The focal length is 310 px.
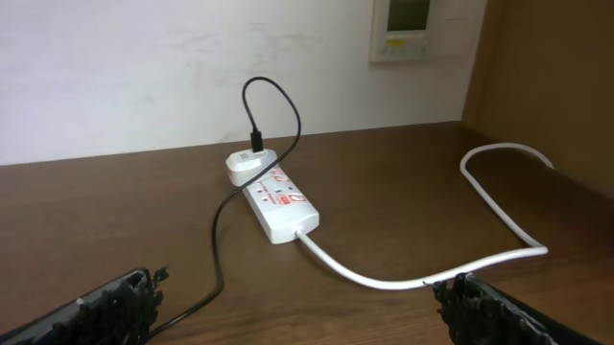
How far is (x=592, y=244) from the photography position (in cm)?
34.9

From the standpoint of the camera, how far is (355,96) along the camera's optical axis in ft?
2.079

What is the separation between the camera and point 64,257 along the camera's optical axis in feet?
1.126

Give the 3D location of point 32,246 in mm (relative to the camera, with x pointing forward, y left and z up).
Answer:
(359, 317, -87)

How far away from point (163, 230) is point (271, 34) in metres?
0.368

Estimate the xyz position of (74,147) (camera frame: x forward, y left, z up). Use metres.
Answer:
(0.553, 0.412, 0.044)

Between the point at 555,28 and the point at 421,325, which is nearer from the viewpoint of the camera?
the point at 421,325

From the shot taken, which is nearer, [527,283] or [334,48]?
[527,283]

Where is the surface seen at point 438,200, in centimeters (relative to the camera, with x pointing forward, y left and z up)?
(42.8, -18.6, -4.0)

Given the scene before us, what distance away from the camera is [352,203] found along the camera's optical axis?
42.5 cm

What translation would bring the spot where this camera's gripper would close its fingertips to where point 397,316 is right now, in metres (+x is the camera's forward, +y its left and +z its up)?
(0.180, -0.083, -0.094)

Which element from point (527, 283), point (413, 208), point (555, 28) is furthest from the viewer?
point (555, 28)

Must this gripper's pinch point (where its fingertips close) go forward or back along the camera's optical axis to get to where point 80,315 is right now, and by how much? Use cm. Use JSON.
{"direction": "back", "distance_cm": 3.0}

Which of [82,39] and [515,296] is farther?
[82,39]

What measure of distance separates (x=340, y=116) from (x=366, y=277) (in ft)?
1.314

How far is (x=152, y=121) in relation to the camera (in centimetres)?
56.3

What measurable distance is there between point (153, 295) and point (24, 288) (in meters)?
0.324

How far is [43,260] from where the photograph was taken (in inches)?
13.38

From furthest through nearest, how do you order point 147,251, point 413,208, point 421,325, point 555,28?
point 555,28
point 413,208
point 147,251
point 421,325

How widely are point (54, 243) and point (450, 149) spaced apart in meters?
0.617

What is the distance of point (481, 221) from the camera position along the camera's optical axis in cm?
38.8

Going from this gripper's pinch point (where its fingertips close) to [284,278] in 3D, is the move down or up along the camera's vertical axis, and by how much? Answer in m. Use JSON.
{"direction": "down", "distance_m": 0.073}

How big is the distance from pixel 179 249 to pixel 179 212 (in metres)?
0.073

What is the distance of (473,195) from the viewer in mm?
440

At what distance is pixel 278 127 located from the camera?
629 millimetres

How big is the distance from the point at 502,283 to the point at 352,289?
0.148 m

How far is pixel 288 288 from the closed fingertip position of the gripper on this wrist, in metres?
0.223
